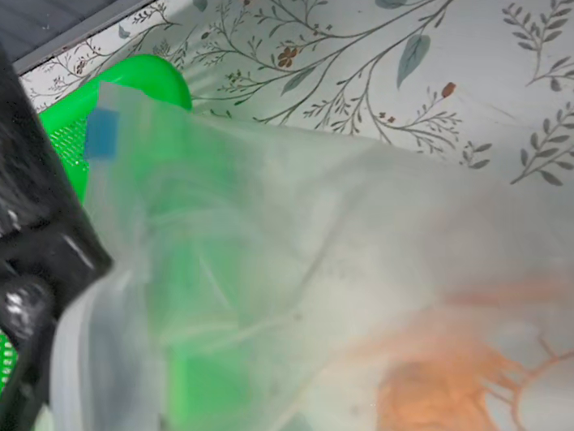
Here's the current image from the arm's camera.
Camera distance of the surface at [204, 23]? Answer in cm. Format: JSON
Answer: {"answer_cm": 48.9}
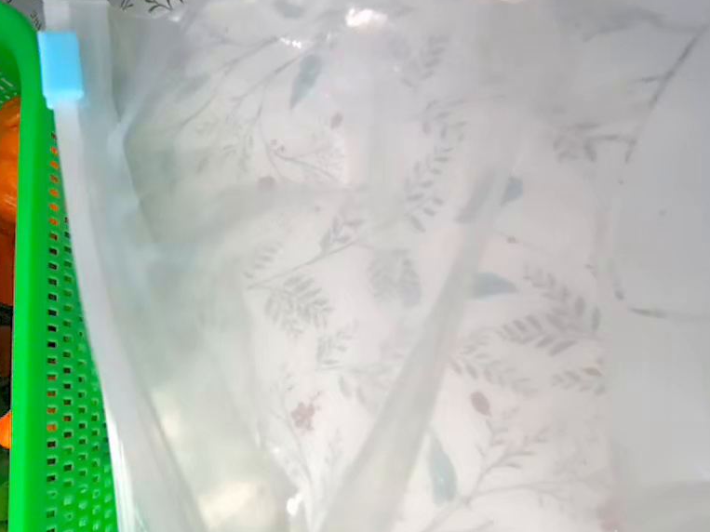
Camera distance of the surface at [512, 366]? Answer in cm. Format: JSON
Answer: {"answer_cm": 27.7}
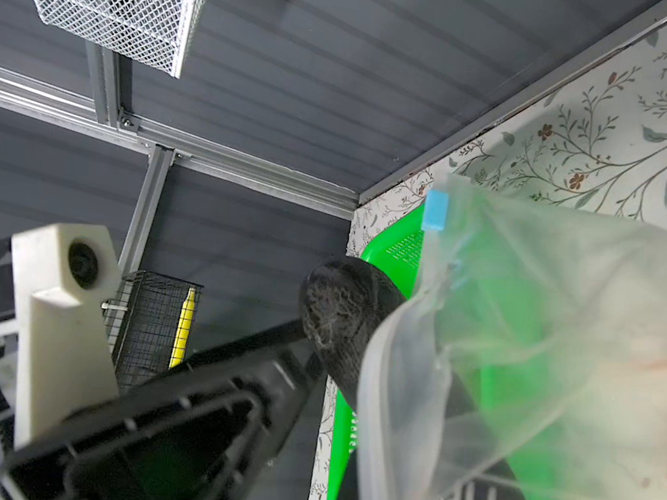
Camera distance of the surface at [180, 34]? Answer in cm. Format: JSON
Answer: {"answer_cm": 34.5}
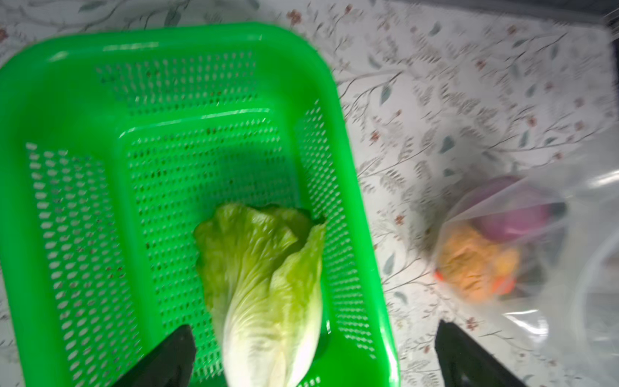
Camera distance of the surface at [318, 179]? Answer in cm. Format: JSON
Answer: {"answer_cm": 27.3}
